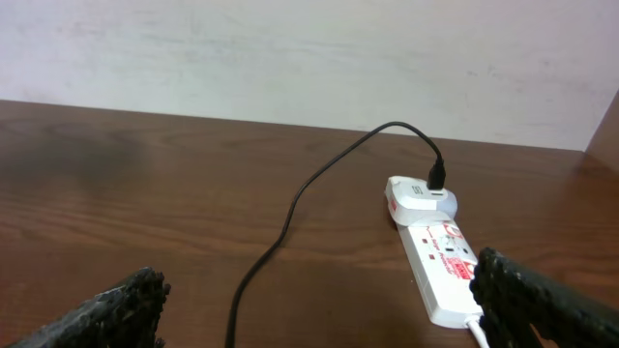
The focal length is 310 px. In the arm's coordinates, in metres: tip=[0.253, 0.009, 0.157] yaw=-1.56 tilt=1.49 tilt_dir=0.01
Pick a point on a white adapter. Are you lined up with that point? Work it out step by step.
White adapter: at (422, 208)
Where the gripper would land if lowered straight down: below the picture
Gap right in the picture ≈ 0.132 m
Gap up in the picture ≈ 0.208 m
Picture right, in the arm's axes = (cos(yaw), sin(yaw)) = (cos(-1.56), sin(-1.56)) = (0.011, -1.000)
Picture up, in the arm's axes = (-sin(yaw), cos(yaw)) = (1.000, 0.011)
Move = gap right × picture right + gap up × picture up = 0.132 × (0.011, -1.000) + 0.208 × (1.000, 0.011) = (0.209, -0.130) m
Goal = tip + move = (0.253, 0.009) + (0.209, -0.130) = (0.462, -0.121) m
Distance to move = √(0.209² + (-0.130)²) = 0.246 m
Lined up (within 0.02 m)? 0.246 ≥ 0.02, so no
